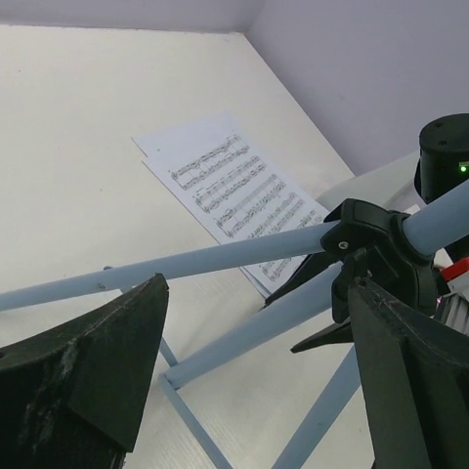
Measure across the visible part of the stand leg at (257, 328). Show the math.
Physical span ≈ 1.7 cm
Edge pixels: (251, 318), (265, 341)
Apparent span = √((265 − 251)² + (341 − 318)²) = 27 px
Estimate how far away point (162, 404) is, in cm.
35.8
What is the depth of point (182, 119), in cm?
57.2
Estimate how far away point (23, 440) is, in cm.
6.5
